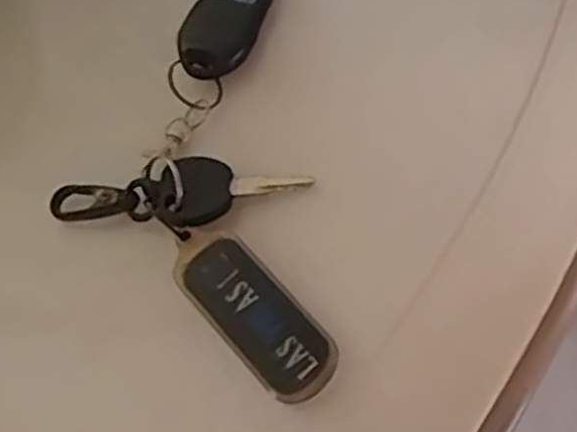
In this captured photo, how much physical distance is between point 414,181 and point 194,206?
0.284 feet

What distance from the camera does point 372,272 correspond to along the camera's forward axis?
0.882ft

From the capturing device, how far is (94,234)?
298 millimetres

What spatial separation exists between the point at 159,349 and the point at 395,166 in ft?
0.370

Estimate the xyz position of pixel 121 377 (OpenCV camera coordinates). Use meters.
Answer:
(-0.057, 0.057, 0.279)

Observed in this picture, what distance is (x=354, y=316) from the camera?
26.2 centimetres

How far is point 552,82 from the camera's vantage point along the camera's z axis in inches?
11.41

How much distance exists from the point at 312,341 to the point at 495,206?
0.286 ft

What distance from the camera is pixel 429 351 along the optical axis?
0.255 meters

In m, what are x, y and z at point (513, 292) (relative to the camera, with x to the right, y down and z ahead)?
(0.084, 0.029, 0.259)

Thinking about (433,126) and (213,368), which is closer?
(213,368)

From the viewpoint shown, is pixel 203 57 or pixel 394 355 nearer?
pixel 394 355

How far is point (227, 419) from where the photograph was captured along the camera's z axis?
259mm

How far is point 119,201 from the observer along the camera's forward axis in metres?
0.292

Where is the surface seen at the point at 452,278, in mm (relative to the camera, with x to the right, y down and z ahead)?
(62, 24, 264)

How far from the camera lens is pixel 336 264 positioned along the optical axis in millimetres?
272

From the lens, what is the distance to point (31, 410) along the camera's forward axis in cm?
28.2

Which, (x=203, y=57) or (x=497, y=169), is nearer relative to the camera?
(x=497, y=169)

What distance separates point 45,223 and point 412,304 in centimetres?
15.1

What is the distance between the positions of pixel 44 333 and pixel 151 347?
0.045 meters

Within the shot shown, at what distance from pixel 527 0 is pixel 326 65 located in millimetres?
101
